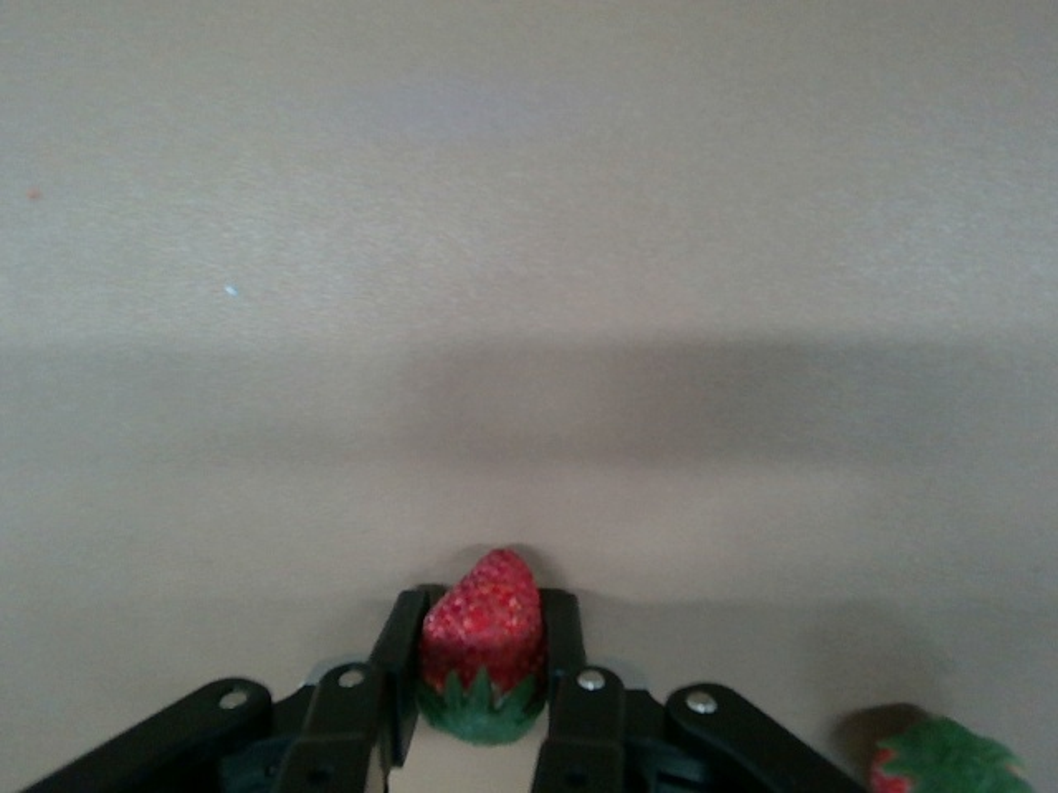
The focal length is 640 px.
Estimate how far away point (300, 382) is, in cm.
15.6
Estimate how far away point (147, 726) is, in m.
0.104
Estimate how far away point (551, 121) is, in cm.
14.5
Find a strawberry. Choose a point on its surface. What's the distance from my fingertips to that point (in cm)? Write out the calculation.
Where the fingertips would meet: pixel (491, 631), depth: about 16.4 cm
Strawberry: pixel (483, 651), depth: about 13.3 cm
Forward = object depth - fingertip depth = 13.3 - 16.4 = -3.1 cm
Right of the fingertips: about 0.0 cm
Down from the fingertips: about -0.7 cm
Straight-line distance = sqrt(forward^2 + right^2 + down^2) = sqrt((-3.1)^2 + 0.0^2 + (-0.7)^2) = 3.2 cm
